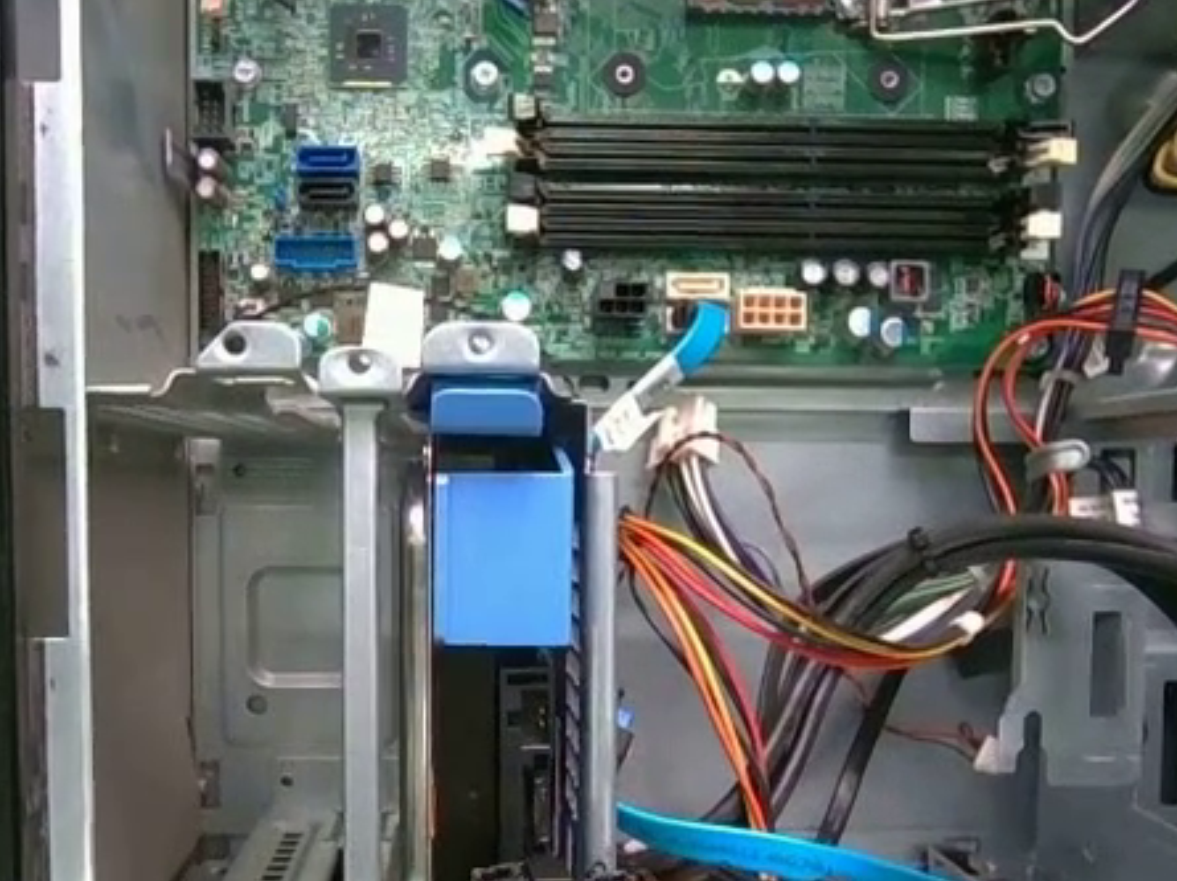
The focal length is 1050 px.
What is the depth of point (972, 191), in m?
0.293
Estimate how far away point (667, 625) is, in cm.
24.9
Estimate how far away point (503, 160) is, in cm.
28.7
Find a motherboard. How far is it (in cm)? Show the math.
Pixel: (572, 115)
Opposite edges: (194, 130), (1056, 130)
Apparent size = 1056 - 194 = 862 px
True size: about 23.5 cm
Depth = focal length * true size / apparent size = 1050 * 23.5 / 862 = 28.6 cm
